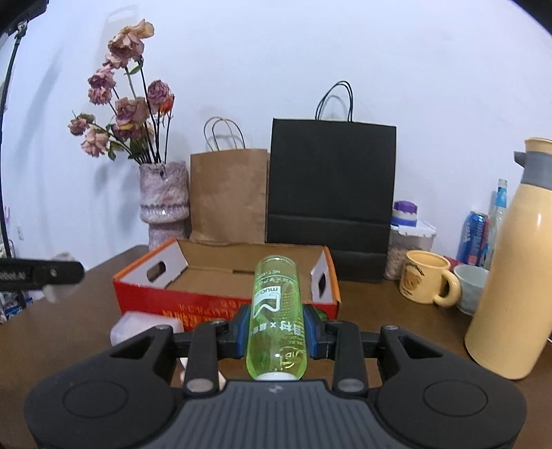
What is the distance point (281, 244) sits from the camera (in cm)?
51.8

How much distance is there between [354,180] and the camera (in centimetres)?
47.1

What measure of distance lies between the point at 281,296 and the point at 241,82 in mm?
616

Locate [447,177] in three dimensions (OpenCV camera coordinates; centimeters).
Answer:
(42.7, -18.2, 52.2)

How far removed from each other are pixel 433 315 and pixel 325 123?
0.413 m

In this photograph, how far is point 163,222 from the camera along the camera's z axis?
0.574 metres

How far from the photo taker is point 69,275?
0.131 meters

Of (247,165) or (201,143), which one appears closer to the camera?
(247,165)

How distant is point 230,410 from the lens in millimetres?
47

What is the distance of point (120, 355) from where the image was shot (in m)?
0.068

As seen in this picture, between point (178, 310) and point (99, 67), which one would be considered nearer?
point (178, 310)

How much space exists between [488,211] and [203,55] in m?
0.885

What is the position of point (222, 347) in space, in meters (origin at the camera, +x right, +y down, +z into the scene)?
(-0.021, 0.037, 0.091)

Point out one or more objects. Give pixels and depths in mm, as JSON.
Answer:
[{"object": "green bottle", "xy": [276, 314], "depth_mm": 122}]

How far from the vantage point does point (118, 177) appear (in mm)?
700

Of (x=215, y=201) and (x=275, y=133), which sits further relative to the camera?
(x=215, y=201)

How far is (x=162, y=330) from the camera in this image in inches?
3.39

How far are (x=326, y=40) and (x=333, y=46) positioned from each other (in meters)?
0.023
